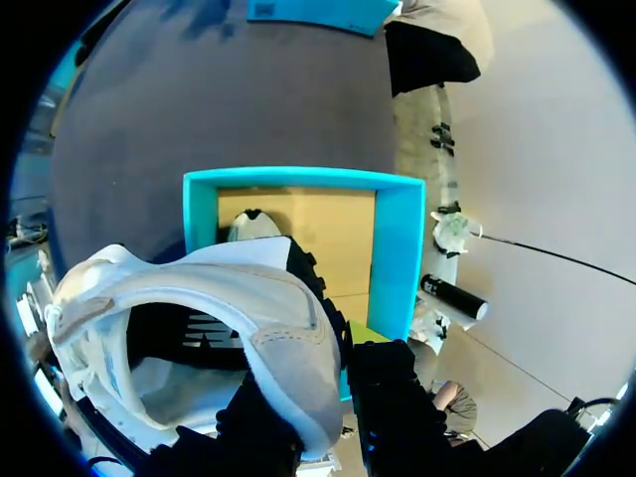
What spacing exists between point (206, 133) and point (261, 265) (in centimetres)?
32.4

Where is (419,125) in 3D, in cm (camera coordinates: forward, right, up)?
(124.7, 63.4, 86.0)

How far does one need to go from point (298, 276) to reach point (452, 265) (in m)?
1.737

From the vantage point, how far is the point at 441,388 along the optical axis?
2.873ft

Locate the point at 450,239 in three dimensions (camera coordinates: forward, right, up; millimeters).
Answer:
(1283, 816, 30)

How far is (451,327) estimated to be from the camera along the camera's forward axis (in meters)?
1.548

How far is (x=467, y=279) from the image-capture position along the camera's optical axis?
4.442 feet

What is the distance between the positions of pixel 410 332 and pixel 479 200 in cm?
107.2

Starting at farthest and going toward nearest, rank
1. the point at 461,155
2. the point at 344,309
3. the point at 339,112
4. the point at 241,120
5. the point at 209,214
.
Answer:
the point at 461,155
the point at 344,309
the point at 339,112
the point at 241,120
the point at 209,214

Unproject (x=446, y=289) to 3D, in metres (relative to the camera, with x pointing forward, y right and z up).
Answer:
(1.266, 0.787, -0.312)

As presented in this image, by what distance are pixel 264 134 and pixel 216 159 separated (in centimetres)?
9.4

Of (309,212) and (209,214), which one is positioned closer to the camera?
(209,214)

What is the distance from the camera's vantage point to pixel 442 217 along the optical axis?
1386 mm

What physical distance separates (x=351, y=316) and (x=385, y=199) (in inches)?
9.74

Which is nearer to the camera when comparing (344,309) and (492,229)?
(344,309)

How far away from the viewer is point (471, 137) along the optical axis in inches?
42.81

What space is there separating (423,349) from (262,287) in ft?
3.722

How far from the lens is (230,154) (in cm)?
30.2

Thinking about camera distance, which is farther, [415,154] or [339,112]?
[415,154]

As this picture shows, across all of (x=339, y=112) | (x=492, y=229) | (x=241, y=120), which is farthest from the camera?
(x=492, y=229)

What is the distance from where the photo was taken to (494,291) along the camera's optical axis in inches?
43.09

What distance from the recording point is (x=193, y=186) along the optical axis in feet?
0.624

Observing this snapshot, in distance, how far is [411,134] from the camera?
1.241 metres
